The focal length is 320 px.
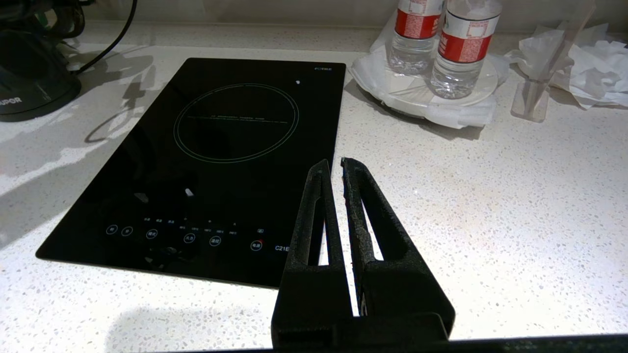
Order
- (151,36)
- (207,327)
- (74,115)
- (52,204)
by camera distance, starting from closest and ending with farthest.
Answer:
1. (207,327)
2. (52,204)
3. (74,115)
4. (151,36)

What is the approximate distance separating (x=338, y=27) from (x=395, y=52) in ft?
0.526

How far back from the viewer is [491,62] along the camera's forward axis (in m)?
0.483

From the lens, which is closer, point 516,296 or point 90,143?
point 516,296

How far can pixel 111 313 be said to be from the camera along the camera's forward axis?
0.299m

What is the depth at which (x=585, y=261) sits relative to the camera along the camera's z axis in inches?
12.58

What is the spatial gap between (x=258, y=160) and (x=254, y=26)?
13.14 inches

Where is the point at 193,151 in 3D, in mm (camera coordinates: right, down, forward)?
(-168, -37, 437)

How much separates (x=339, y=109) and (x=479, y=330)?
338 millimetres

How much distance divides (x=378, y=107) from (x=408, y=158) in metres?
0.113

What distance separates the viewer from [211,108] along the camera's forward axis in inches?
19.64

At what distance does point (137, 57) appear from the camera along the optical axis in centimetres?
62.1

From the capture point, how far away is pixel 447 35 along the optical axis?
0.400 meters

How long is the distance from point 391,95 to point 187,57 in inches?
15.88

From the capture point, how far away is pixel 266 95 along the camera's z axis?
0.515 meters

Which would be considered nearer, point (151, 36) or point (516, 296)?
point (516, 296)

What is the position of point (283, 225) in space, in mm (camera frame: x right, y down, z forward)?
(-35, 53, 353)

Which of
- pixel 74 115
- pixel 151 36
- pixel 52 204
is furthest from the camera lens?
pixel 151 36

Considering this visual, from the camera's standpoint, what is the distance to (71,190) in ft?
1.319

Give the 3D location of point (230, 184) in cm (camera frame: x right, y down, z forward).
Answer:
(-10.6, 0.9, 39.4)

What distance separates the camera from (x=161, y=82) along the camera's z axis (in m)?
0.556

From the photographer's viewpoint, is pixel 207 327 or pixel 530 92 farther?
pixel 530 92

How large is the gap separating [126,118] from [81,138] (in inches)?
2.67
